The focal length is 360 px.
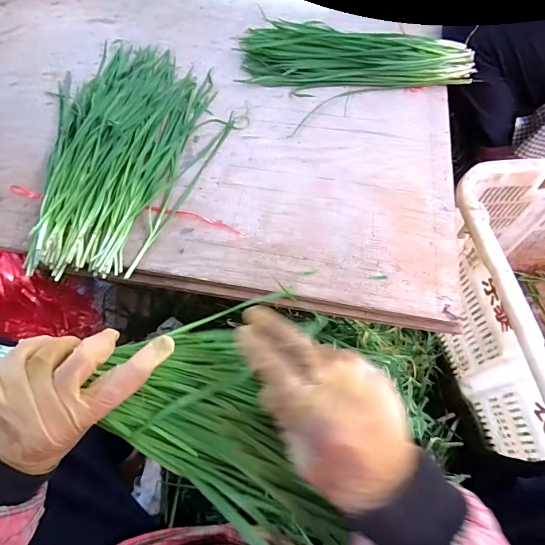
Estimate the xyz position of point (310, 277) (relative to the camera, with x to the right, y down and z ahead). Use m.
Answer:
(0.050, 0.006, 0.475)

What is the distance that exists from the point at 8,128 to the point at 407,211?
2.155 feet

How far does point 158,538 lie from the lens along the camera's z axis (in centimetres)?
36.5

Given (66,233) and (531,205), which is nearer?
(66,233)

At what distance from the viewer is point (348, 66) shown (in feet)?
2.108

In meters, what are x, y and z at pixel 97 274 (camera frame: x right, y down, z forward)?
(-0.228, 0.003, 0.470)

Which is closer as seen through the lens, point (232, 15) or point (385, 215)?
point (385, 215)

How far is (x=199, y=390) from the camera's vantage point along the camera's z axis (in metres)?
0.273

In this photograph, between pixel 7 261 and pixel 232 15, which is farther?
pixel 232 15

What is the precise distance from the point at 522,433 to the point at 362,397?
1.546 feet

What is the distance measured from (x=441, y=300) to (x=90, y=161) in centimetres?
51.5

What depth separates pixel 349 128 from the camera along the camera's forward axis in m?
0.609

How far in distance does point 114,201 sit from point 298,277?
0.276 meters

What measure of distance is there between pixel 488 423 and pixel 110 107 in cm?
81.1

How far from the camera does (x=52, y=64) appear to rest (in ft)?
2.268

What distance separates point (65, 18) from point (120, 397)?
86.9 cm

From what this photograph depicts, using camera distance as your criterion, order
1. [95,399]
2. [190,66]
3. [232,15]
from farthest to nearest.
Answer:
[232,15] → [190,66] → [95,399]

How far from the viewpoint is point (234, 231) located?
507 mm

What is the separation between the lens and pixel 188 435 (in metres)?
0.266

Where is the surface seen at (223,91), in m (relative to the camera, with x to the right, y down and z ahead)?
(-0.089, -0.326, 0.651)

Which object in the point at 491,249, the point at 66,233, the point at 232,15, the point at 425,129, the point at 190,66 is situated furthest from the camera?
the point at 232,15

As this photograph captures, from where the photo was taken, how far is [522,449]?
21.27 inches

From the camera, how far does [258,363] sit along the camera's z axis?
238 mm
